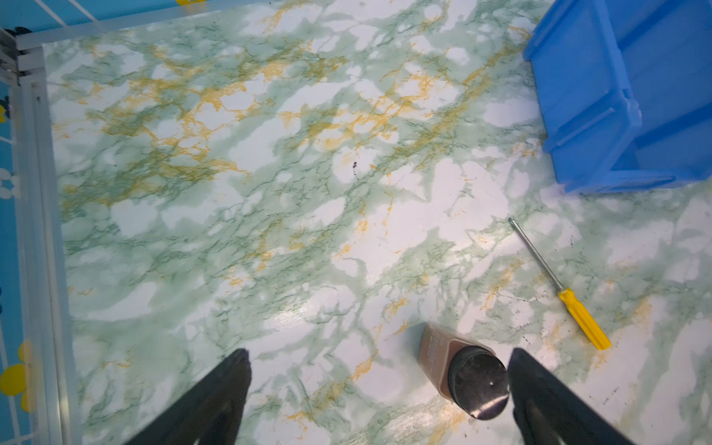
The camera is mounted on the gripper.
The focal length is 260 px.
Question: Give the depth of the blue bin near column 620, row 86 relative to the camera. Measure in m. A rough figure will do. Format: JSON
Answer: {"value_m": 0.24}

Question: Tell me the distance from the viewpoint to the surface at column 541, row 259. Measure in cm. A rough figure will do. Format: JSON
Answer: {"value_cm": 32}

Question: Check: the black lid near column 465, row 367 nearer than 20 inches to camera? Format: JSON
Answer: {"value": true}

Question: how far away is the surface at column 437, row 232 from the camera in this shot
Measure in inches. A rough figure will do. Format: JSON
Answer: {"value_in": 13}

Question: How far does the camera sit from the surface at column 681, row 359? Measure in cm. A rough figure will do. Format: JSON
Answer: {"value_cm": 30}

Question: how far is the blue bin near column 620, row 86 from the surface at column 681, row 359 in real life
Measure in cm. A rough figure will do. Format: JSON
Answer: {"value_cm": 32}

